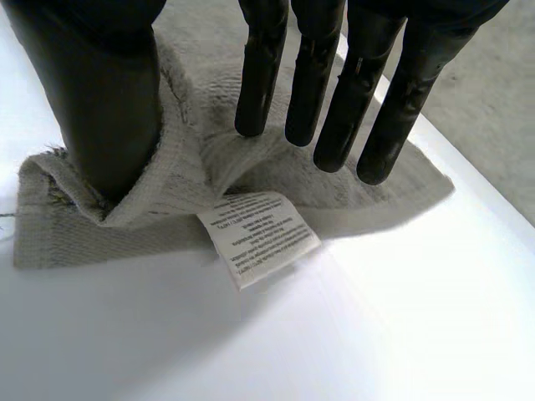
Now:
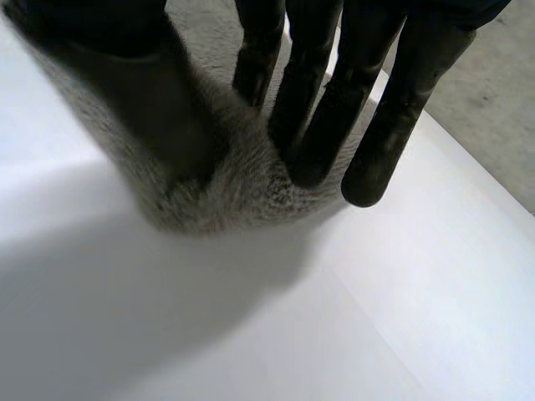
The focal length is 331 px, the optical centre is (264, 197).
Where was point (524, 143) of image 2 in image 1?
[489, 121]
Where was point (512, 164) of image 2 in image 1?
[477, 142]
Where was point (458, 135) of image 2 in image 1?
[429, 114]
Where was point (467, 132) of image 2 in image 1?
[437, 111]
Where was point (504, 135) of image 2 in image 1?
[471, 114]
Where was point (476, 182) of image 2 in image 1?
[444, 157]
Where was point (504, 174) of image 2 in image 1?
[471, 151]
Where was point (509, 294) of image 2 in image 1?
[466, 254]
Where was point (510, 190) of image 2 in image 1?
[476, 166]
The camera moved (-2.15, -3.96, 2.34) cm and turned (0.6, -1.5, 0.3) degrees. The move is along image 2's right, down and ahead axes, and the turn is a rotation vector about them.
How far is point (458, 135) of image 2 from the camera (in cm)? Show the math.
Same point in image 1: (429, 114)
Lens distortion: small
Corrected for the turn = (429, 114) rotated by (-0.6, 1.5, -0.3) degrees = (439, 116)
Shift in x = 439 - 458 = -19 px
Pixels from centre = 439 - 264 = 175 px
Depth = (focal length * move right - pixels from centre * move ahead) / shift = (331 * (-2.15) - 175 * 2.34) / (-19) = (-711.65 - 409.5) / (-19) = -1121.15 / (-19) = 59.0 cm
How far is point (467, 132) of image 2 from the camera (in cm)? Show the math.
Same point in image 1: (437, 111)
Lens distortion: small
Corrected for the turn = (437, 111) rotated by (-0.6, 1.5, -0.3) degrees = (447, 113)
Shift in x = 447 - 467 = -20 px
Pixels from centre = 447 - 264 = 183 px
Depth = (focal length * move right - pixels from centre * move ahead) / shift = (331 * (-2.15) - 183 * 2.34) / (-20) = (-711.65 - 428.22) / (-20) = -1139.87 / (-20) = 57.0 cm
